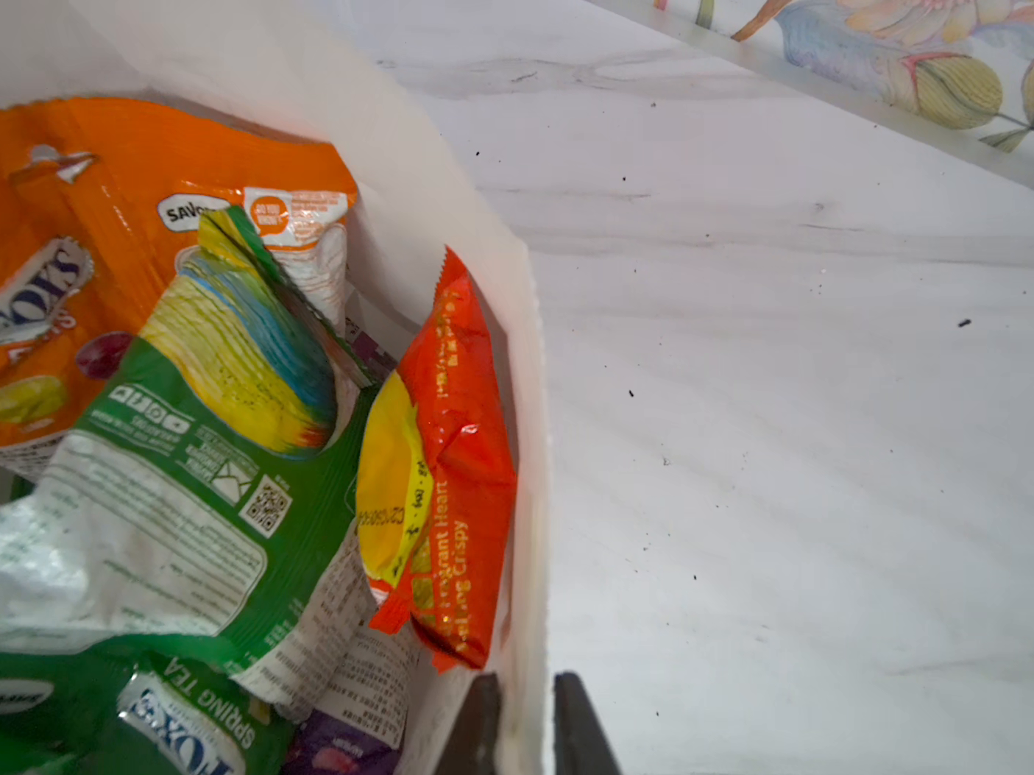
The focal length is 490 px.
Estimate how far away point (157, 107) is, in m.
0.119
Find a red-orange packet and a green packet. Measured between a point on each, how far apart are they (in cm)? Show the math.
Red-orange packet: pixel (433, 467), depth ≈ 11.4 cm
Green packet: pixel (183, 535), depth ≈ 11.2 cm
Offset across the image ≈ 5.8 cm
Depth offset = 11.4 − 11.2 = 0.2 cm
Total distance = √(offset across the image² + depth offset²) = √(5.8² + 0.2²) = 5.8 cm
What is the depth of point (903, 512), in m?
0.299
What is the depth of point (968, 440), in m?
0.304
